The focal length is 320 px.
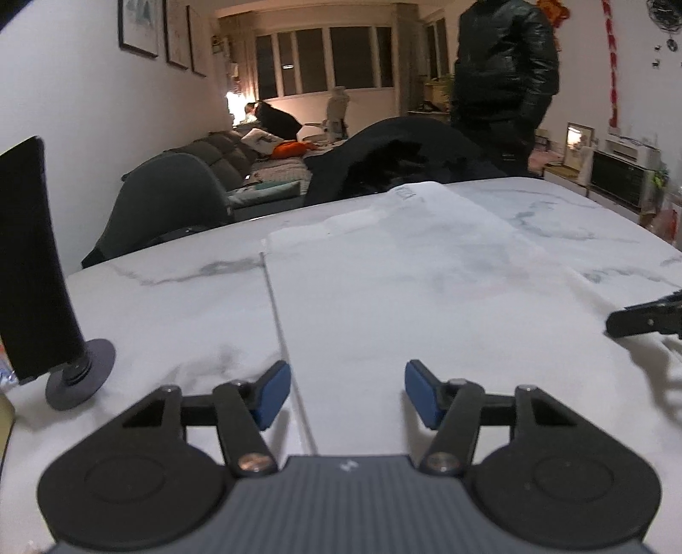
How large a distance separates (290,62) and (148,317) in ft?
16.062

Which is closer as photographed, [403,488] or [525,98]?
[403,488]

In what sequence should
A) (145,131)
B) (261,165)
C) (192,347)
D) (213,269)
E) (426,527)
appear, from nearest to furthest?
1. (426,527)
2. (192,347)
3. (213,269)
4. (145,131)
5. (261,165)

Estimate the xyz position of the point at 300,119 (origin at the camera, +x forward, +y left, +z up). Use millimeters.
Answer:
(4101, 719, 2527)

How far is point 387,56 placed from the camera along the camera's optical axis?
151.13 inches

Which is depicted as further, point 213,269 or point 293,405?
point 213,269

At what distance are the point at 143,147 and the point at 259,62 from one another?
3.629 metres

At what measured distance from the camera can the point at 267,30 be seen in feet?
10.941

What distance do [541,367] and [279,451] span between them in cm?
16.3

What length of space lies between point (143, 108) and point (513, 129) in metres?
1.681

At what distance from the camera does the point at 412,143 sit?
2.582 ft

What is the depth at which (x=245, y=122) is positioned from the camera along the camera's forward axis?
11.233ft

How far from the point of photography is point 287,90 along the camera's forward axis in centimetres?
394.2

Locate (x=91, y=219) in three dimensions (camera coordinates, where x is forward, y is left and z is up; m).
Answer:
(0.767, 0.852, 0.245)

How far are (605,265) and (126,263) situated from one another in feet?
1.955

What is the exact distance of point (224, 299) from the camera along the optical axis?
26.8 centimetres

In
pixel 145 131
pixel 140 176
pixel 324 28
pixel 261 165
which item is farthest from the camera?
pixel 324 28

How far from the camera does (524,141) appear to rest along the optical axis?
1.001 m

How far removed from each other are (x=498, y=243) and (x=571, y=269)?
8.5 cm

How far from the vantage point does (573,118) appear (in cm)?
183.6

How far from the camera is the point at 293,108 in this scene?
4030mm

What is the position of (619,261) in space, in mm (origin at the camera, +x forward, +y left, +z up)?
(266, -311, 38)

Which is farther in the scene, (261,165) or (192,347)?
(261,165)
